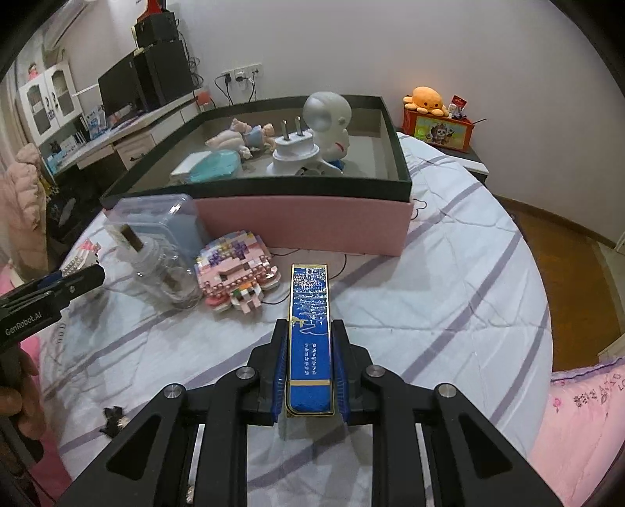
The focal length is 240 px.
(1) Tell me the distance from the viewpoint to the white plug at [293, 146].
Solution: around 16.0 cm
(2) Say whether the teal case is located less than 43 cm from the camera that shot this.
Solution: yes
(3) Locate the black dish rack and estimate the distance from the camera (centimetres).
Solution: I can't find the black dish rack in this picture.
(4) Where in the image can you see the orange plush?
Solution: [425, 99]
